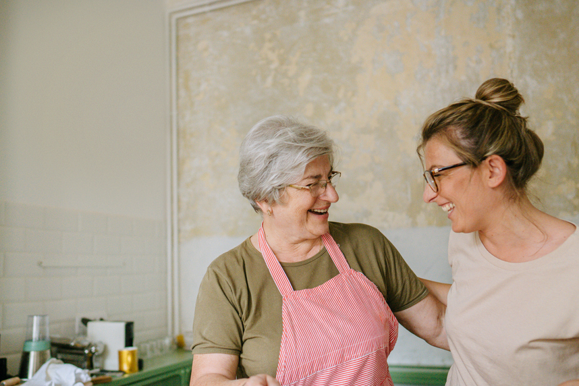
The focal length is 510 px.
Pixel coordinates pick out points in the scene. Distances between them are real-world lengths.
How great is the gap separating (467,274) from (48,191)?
240cm

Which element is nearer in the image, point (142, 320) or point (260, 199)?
point (260, 199)

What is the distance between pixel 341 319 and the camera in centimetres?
164

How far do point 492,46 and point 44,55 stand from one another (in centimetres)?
271

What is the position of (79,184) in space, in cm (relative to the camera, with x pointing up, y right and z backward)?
(5, -131, -320)

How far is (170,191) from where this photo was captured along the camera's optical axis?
4.05 metres

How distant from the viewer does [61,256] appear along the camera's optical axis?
2998mm

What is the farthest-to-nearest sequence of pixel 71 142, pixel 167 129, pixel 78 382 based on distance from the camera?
pixel 167 129
pixel 71 142
pixel 78 382

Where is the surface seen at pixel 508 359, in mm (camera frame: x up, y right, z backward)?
(-442, 581, -1356)

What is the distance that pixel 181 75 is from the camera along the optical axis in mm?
4193

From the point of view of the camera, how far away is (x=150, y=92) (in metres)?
3.98

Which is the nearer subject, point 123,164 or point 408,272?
point 408,272

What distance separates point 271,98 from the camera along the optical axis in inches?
152

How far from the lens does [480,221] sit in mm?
1514

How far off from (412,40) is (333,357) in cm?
253

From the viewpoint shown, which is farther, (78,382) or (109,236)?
(109,236)

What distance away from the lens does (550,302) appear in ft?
4.26

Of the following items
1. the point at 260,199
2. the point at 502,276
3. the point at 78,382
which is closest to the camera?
the point at 502,276

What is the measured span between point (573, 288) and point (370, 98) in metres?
2.44

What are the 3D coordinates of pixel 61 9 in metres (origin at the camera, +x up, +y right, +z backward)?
(1.11, -1.39, -3.17)

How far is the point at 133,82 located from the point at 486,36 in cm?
244

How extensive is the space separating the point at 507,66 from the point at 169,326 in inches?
117

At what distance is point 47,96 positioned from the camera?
118 inches
